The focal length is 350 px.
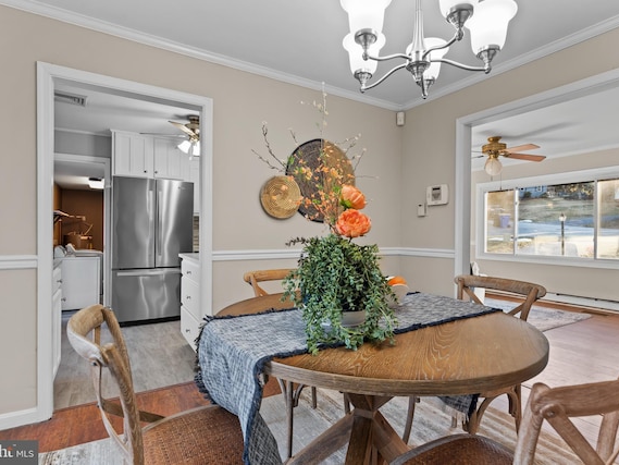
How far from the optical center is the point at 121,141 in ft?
14.8

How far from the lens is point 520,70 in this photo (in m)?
2.72

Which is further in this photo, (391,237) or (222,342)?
(391,237)

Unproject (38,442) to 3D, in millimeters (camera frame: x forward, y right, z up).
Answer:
(1925, -1477, -1145)

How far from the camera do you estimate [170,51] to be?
259cm

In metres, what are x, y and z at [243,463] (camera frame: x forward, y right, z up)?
(1.00, -0.19, -0.65)

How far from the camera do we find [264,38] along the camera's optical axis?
98.4 inches

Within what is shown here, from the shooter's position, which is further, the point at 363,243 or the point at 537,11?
the point at 363,243

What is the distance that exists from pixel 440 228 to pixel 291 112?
69.2 inches

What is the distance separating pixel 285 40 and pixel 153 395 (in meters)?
2.68

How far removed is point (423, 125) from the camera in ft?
11.6

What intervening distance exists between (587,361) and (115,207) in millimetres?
5330

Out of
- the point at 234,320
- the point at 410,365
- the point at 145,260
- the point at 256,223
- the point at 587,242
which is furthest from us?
the point at 587,242

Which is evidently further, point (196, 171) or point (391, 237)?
point (196, 171)

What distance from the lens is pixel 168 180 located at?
4.74 m

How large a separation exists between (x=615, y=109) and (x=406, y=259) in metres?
2.98

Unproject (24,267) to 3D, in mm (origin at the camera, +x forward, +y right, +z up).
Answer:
(2120, -1711, -209)

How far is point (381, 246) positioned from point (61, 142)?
4.18 m

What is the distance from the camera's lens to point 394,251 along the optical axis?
374 centimetres

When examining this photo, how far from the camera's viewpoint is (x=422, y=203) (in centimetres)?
354

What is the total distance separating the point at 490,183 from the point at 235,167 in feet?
20.5

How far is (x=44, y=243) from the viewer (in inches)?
85.6

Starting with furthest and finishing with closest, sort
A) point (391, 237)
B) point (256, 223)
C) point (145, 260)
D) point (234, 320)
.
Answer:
point (145, 260)
point (391, 237)
point (256, 223)
point (234, 320)
